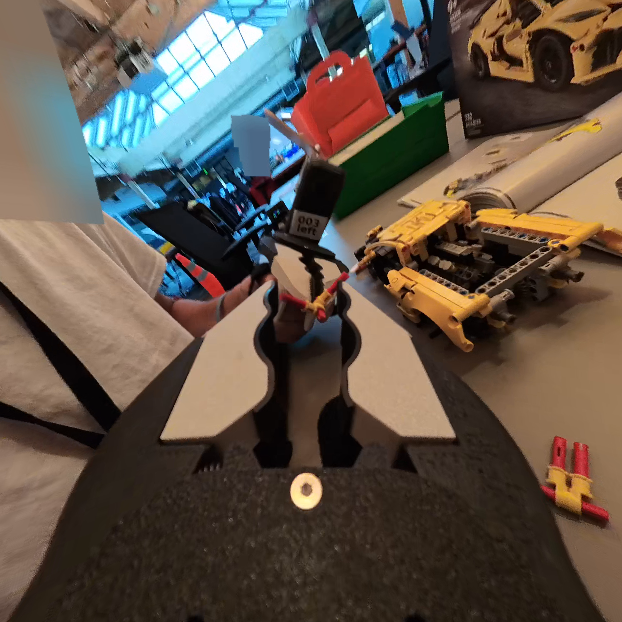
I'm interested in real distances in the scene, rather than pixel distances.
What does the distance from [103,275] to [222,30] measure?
713.0 centimetres

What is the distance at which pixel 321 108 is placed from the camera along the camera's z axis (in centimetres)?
94.2

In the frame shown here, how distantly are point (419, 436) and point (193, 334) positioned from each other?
0.380 metres

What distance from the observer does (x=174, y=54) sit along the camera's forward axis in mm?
4778

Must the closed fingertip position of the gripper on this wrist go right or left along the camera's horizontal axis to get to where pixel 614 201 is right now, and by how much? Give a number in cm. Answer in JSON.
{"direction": "right", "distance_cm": 23.3}

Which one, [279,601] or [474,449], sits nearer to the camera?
[279,601]

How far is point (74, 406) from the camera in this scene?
0.203 m

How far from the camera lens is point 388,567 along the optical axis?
0.134ft

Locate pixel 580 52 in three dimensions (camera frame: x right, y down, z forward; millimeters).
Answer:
(329, -315, 318)

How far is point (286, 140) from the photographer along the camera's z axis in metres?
4.437

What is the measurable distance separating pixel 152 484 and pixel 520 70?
2.001 ft

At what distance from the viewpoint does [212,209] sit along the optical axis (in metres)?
3.844

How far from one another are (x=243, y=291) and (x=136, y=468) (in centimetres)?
27.1

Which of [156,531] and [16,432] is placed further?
[16,432]

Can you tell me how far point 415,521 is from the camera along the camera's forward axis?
4.5 cm

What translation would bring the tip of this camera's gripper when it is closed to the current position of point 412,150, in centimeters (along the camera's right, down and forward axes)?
(20.6, -31.0, 37.7)

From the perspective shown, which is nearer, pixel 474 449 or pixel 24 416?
pixel 474 449

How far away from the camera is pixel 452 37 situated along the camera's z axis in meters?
0.438

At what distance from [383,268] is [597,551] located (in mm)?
262

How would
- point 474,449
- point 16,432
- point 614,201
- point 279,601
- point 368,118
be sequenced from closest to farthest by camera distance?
point 279,601 → point 474,449 → point 16,432 → point 614,201 → point 368,118

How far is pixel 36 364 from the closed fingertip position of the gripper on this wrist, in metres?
0.214

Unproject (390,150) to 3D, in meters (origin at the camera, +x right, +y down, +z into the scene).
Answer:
(0.159, -0.321, 0.523)

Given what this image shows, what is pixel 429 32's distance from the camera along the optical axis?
2.112 m

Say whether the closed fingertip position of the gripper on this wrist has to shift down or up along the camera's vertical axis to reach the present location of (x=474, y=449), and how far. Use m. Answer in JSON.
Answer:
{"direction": "down", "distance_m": 0.047}

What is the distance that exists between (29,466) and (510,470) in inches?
10.48

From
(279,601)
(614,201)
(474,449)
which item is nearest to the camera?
(279,601)

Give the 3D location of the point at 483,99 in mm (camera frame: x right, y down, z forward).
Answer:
(298, -364, 450)
